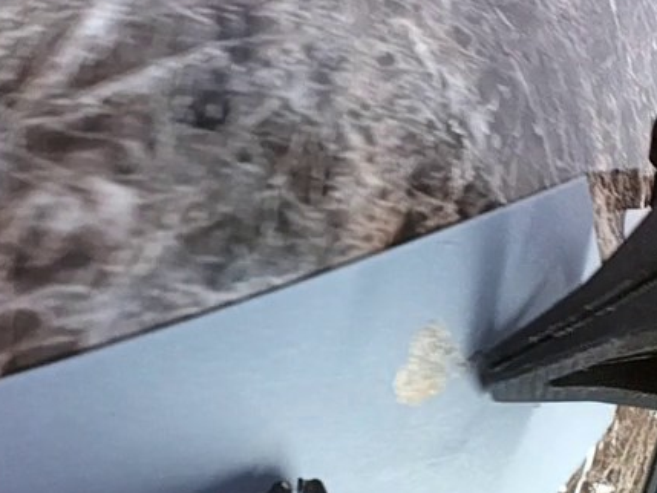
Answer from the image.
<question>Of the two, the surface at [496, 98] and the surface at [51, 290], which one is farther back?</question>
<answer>the surface at [496, 98]</answer>
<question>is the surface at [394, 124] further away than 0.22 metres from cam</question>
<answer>no</answer>
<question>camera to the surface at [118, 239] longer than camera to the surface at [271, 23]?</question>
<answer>no</answer>
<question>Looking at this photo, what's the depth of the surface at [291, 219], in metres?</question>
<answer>0.105 metres</answer>
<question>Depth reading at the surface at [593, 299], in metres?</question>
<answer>0.119 metres</answer>
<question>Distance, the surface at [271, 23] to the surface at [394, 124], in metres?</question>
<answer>0.039 metres</answer>
